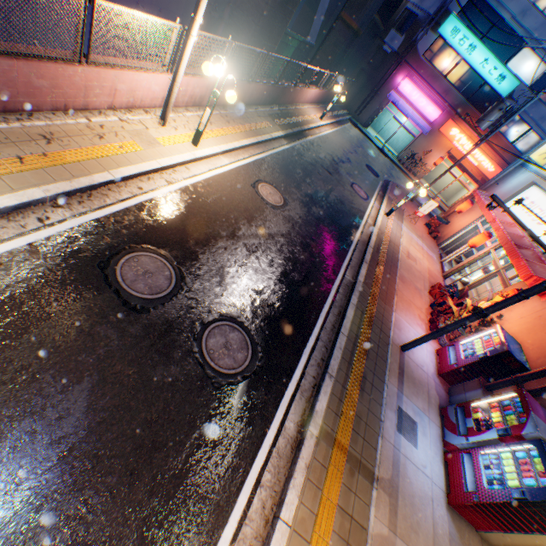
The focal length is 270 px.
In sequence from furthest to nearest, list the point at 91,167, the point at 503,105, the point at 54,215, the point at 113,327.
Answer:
1. the point at 503,105
2. the point at 91,167
3. the point at 54,215
4. the point at 113,327

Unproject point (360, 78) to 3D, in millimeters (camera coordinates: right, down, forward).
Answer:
(8714, -19340, 27203)

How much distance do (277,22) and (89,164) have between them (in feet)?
40.8

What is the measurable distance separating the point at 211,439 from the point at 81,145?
635 centimetres

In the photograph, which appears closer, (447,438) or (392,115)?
(447,438)

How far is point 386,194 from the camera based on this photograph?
1777 cm

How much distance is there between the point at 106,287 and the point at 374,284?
8177mm

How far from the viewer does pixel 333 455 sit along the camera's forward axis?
4984mm

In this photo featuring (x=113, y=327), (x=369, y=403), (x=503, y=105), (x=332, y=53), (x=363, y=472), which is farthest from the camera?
(x=332, y=53)

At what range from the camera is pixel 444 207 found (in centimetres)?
2758

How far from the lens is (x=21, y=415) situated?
325cm

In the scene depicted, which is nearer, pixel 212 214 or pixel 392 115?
pixel 212 214

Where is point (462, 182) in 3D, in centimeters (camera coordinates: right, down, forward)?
(1865, -884, 2683)

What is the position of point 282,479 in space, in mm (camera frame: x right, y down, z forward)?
(160, 3384, 4465)

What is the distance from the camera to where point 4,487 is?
288cm

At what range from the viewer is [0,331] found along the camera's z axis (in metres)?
3.57

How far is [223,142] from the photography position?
9.41 metres

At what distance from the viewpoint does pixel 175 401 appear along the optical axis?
4250 millimetres

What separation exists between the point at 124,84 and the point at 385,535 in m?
10.9

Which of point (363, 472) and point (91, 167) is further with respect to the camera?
point (91, 167)

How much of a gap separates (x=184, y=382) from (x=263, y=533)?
7.88 feet

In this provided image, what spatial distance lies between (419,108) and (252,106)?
20.3m

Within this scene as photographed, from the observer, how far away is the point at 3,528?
2.74 metres
